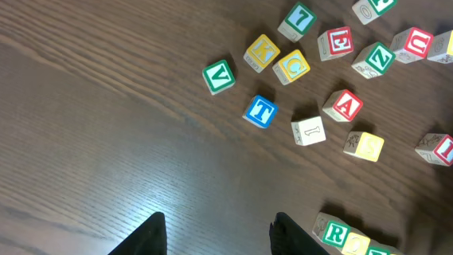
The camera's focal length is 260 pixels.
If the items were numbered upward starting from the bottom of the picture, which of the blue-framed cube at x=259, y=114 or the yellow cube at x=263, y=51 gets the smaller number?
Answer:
the blue-framed cube
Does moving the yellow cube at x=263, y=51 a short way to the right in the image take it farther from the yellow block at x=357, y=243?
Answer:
no
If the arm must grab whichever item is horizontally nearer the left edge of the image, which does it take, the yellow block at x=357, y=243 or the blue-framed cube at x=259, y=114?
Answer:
the blue-framed cube
